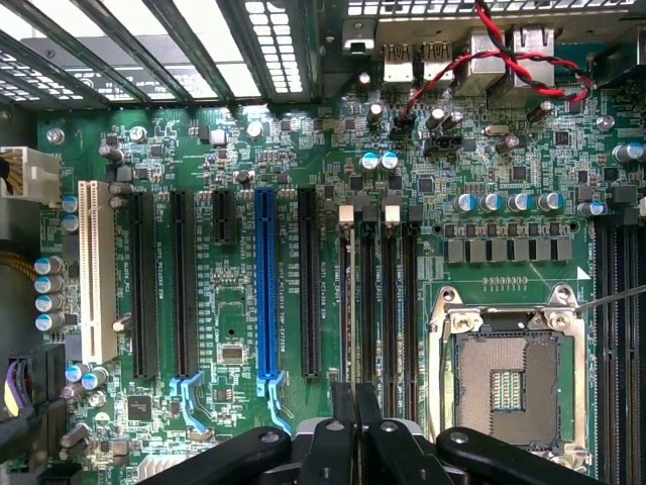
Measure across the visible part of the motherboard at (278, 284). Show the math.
True size: about 26.8 cm
Opposite edges: (47, 289), (594, 279)
Size in pixels = sqrt((594 - 47)^2 + (289 - 279)^2) = 547 px
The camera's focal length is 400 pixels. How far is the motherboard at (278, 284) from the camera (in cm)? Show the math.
Distance = focal length * true size / size in pixels = 400 * 26.8 / 547 = 19.6 cm
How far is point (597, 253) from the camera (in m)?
0.193
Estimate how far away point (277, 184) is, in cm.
19.7
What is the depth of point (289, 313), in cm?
19.7
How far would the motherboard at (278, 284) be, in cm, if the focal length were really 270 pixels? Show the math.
Distance = focal length * true size / size in pixels = 270 * 26.8 / 547 = 13.2 cm
